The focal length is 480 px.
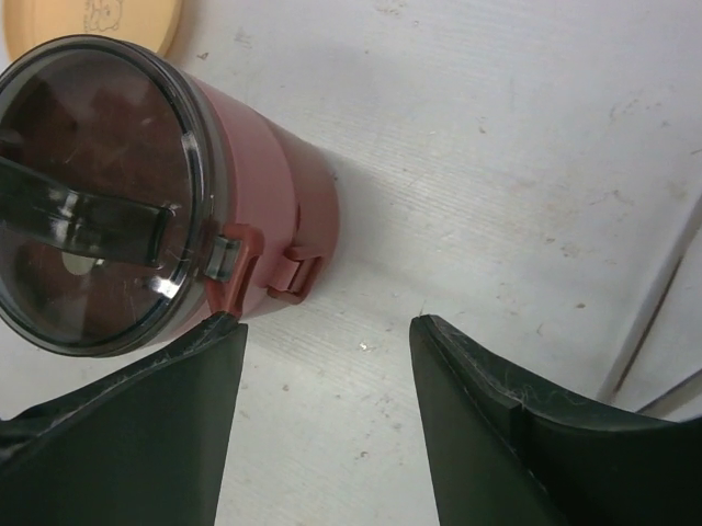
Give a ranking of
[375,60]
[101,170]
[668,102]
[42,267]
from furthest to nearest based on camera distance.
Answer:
1. [375,60]
2. [668,102]
3. [42,267]
4. [101,170]

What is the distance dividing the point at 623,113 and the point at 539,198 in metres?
0.071

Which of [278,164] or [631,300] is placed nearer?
[278,164]

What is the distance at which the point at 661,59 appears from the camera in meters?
0.294

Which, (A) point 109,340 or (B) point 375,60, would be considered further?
(B) point 375,60

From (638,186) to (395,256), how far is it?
16.0 cm

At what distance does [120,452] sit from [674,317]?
324mm

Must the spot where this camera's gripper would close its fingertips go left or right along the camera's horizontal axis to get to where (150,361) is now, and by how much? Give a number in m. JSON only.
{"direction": "left", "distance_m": 0.034}

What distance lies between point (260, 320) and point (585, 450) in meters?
0.346

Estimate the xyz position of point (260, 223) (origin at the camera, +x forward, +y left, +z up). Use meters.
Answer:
(0.221, 0.042, 0.019)

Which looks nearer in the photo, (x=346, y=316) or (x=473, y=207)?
(x=473, y=207)

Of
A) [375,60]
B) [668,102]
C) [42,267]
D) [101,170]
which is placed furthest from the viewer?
[375,60]

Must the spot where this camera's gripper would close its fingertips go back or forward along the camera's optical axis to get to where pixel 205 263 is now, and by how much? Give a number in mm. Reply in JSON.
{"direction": "forward", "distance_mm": 42}

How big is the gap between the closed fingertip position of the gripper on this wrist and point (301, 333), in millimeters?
226

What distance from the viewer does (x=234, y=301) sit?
16.8 centimetres

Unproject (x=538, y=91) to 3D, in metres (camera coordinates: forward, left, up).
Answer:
(0.316, -0.123, 0.113)

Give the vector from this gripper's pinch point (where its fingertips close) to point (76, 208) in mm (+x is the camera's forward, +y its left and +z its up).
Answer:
(20, 92, 38)

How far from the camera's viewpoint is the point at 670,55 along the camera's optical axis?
293 mm

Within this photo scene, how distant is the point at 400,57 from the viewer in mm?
344

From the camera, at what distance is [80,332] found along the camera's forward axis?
21.0 cm

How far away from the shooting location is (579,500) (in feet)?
0.188

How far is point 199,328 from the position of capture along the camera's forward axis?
12.5 centimetres

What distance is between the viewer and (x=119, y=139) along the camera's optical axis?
19.6 cm

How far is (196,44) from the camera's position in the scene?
0.396 meters

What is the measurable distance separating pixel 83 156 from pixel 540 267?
271 mm

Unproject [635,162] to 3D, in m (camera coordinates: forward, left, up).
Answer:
(0.300, -0.177, 0.062)
